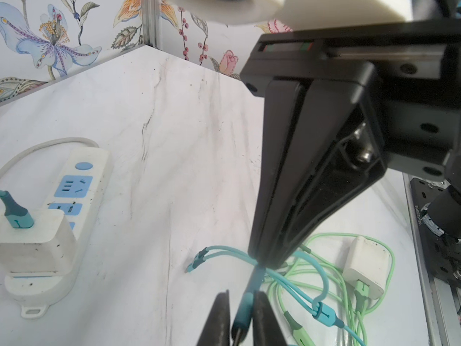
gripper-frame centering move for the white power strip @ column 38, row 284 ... Left by 187 millimetres / down by 104 millimetres.
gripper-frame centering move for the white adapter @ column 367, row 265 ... Right by 155 millimetres / down by 153 millimetres.
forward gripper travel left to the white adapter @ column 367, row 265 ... 160 millimetres.
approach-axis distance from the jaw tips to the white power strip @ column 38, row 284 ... 95 millimetres.
